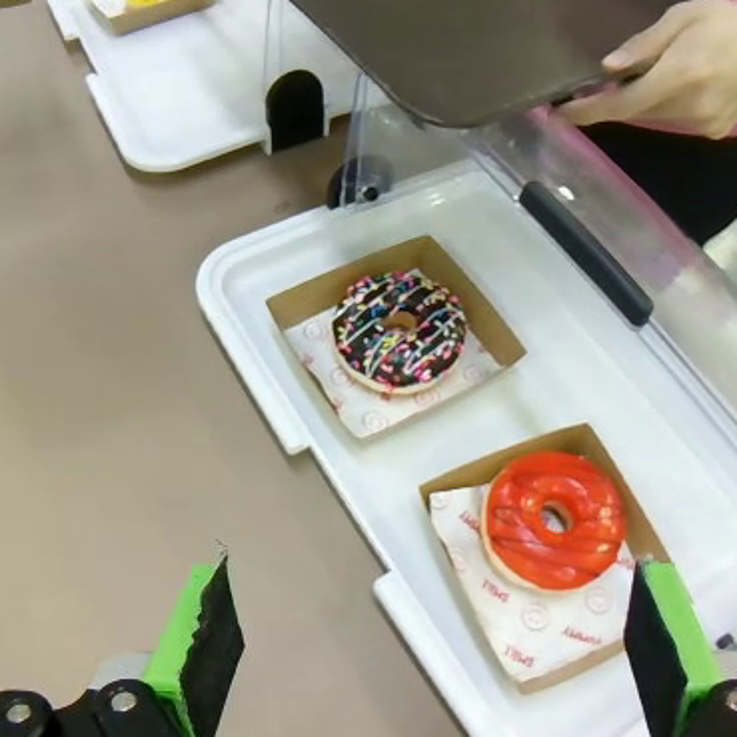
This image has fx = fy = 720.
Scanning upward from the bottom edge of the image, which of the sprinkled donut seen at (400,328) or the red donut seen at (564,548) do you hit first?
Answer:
the red donut
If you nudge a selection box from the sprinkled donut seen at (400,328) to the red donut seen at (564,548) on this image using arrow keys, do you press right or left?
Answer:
right
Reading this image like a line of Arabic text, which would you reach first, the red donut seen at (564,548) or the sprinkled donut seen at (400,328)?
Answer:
the red donut
